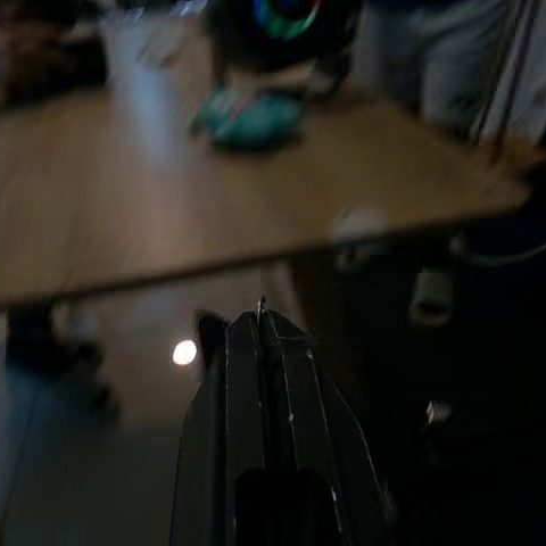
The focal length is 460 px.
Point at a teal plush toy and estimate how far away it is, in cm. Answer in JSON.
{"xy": [240, 120], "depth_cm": 42.6}
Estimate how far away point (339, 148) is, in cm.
41.0
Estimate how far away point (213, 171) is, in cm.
40.3
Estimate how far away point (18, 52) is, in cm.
63.1
